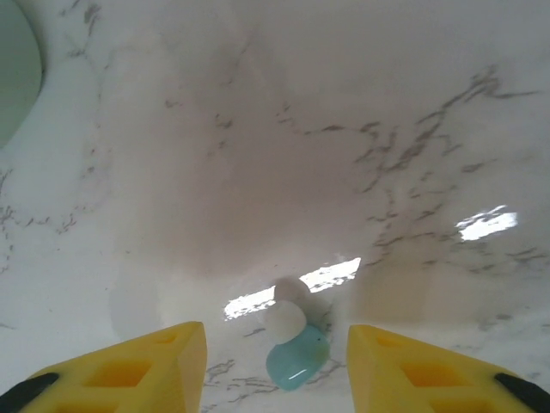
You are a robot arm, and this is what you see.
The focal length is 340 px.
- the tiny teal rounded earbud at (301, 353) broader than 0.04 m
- No
